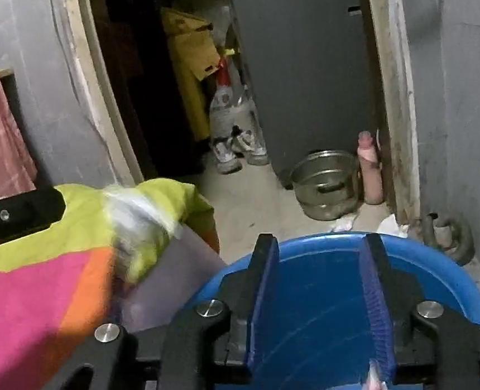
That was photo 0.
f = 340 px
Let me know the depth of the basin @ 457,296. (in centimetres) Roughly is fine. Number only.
24

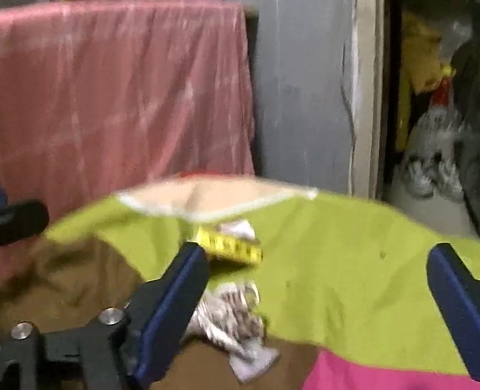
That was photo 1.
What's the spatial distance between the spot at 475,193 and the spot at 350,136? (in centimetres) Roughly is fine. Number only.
69

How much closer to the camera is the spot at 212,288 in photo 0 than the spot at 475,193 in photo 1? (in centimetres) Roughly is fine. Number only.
66

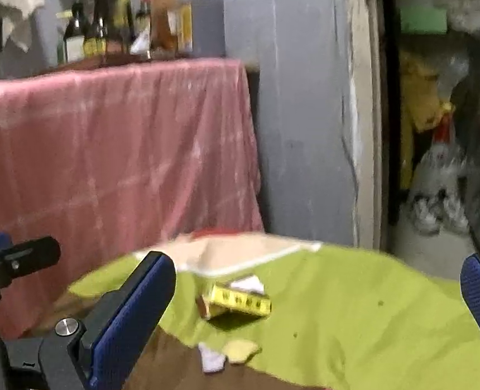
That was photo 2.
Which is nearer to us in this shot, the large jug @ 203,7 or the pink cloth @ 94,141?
pink cloth

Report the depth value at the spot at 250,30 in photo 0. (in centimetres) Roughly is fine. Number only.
99

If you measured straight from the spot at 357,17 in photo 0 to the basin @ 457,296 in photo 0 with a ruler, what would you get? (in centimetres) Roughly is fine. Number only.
101

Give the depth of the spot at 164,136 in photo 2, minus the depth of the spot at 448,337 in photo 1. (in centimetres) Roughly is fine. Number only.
31

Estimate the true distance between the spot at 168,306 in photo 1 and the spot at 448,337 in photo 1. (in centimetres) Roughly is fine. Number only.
18

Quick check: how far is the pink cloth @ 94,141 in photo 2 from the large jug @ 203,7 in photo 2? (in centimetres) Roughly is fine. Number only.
36

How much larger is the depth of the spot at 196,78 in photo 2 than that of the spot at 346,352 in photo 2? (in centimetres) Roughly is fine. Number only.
29

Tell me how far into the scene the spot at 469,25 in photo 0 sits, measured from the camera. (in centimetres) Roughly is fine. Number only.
49

